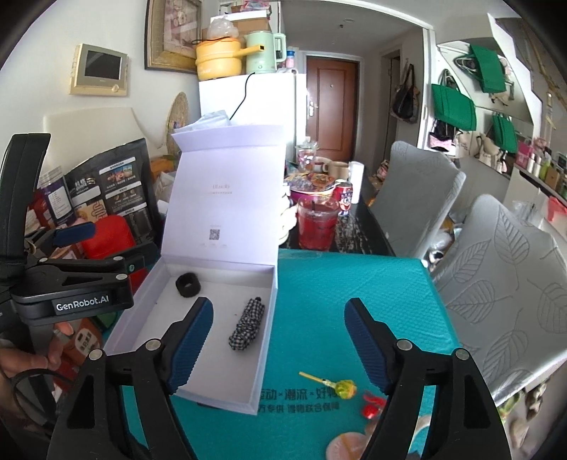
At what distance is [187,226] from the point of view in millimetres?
375

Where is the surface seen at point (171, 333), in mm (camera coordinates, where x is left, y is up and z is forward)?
(46, -40, 81)

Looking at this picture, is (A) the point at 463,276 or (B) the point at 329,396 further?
(A) the point at 463,276

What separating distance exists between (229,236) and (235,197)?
6.9 cm

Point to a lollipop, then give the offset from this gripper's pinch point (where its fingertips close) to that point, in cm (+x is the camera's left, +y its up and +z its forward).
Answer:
(342, 387), offset (-7.8, -14.4, 8.8)

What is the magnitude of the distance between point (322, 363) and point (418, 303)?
0.205 m

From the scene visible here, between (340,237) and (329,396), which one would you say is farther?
(340,237)

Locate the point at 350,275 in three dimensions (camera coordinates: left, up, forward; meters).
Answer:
(-0.135, -0.064, 0.391)

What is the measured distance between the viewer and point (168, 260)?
0.377m

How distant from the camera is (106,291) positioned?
0.086m

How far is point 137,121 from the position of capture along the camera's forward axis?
1.788 feet

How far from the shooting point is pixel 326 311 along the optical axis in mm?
338

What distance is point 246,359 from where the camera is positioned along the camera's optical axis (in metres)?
0.272

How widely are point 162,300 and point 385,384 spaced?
389 millimetres

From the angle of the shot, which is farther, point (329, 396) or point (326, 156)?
point (326, 156)

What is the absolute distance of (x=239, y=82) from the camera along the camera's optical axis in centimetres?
78.7

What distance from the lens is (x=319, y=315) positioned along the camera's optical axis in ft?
1.093

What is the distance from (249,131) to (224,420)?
45.1 centimetres

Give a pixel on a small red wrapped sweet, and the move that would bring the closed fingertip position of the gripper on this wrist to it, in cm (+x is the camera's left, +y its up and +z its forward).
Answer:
[372, 407], offset (-11.4, -16.7, 6.3)
